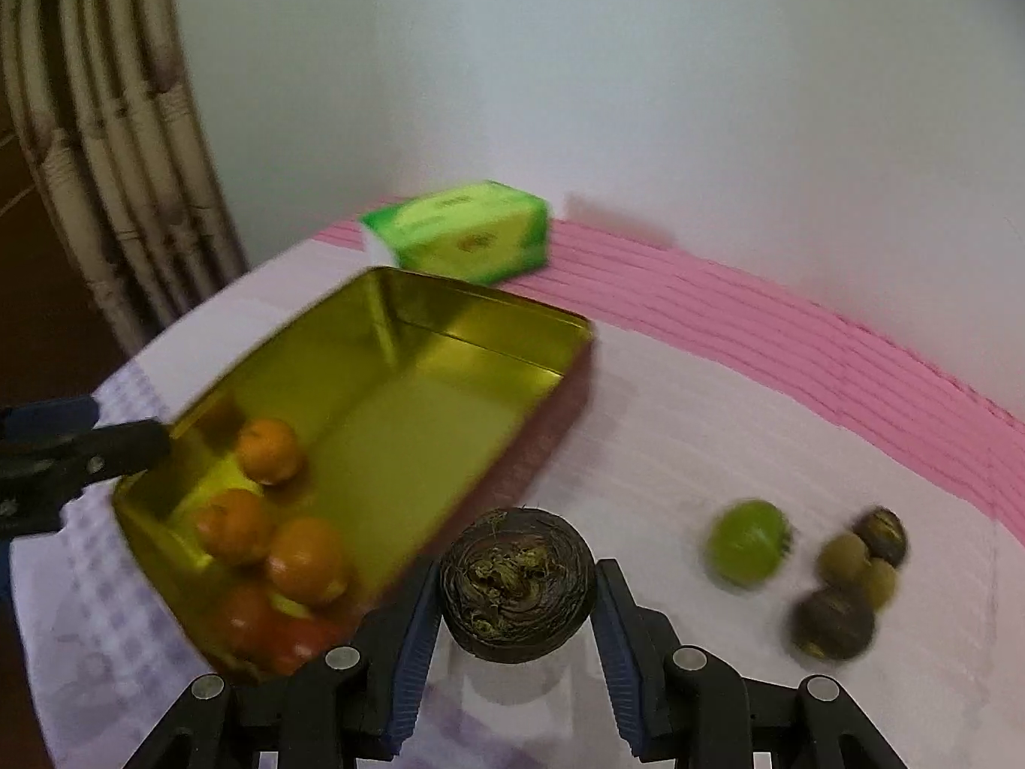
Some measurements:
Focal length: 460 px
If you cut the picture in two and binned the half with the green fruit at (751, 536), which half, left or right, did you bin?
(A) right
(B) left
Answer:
A
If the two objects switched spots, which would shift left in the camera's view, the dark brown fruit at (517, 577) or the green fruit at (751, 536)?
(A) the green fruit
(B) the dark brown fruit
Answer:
A
